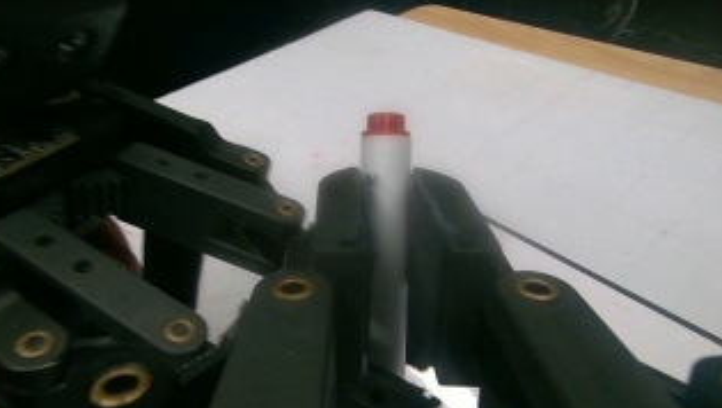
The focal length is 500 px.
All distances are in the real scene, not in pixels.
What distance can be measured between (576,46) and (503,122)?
190 mm

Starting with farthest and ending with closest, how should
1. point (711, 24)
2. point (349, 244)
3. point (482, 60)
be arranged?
point (711, 24)
point (482, 60)
point (349, 244)

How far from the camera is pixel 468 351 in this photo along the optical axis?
0.081m

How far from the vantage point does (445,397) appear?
7.96 inches

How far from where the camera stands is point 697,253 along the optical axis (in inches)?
9.99

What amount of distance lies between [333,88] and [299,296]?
0.386 meters

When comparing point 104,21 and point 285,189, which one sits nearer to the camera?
point 104,21

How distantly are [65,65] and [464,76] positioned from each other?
13.91 inches

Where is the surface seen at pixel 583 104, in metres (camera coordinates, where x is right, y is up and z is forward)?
(0.166, 0.075, 0.375)

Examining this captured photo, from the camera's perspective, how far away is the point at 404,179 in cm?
11.1

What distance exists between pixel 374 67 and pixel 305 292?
41.4 centimetres

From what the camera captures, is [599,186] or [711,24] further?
[711,24]

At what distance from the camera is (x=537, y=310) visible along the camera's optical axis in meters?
0.067

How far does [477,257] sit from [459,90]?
35.3 centimetres

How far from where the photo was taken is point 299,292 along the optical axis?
7.0cm

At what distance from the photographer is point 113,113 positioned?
140 mm

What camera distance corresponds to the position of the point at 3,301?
0.091 m

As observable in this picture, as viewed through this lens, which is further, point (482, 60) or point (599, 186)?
point (482, 60)

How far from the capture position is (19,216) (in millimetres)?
104

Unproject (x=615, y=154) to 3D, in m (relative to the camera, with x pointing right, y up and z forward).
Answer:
(0.163, 0.032, 0.324)

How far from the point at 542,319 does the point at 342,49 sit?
0.470 m

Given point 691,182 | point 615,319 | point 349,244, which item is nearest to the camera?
point 349,244

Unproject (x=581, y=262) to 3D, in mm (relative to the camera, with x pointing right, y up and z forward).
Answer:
(111, -30, 256)
